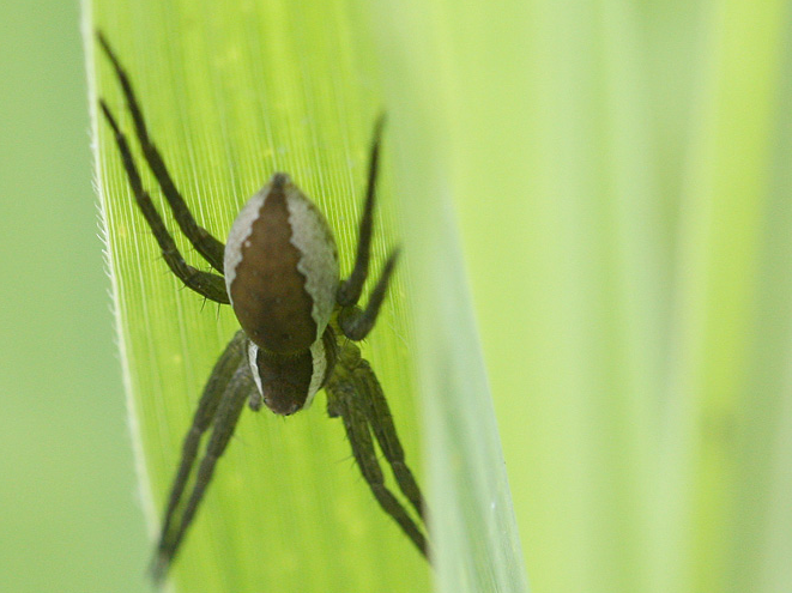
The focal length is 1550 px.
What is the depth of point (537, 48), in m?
0.061
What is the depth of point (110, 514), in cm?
7.0
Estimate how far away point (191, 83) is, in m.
0.058
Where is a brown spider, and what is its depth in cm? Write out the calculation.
Pixel: (274, 328)
Edge pixels: (102, 36), (423, 554)
Apparent span = √((423 − 102)² + (554 − 36)²) = 609 px
Physical span ≈ 2.8 cm
Depth = focal length × physical span ÷ apparent span = 1550 × 2.8 ÷ 609 = 7.1 cm
